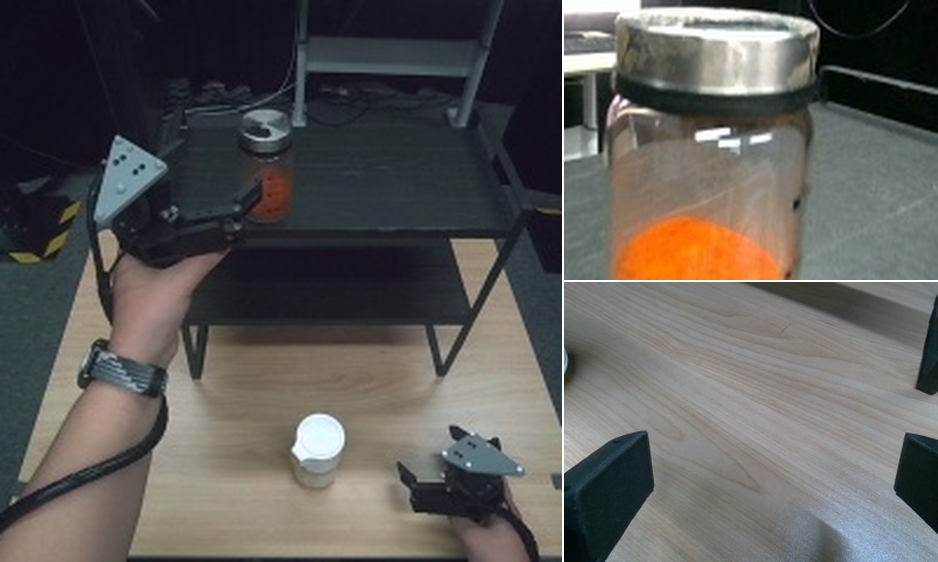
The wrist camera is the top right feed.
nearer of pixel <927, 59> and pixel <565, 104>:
pixel <927, 59>
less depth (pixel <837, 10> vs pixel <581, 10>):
pixel <837, 10>
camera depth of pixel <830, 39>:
1.42 m
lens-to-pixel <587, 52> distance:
1.49 m
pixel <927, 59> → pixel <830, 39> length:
0.26 m
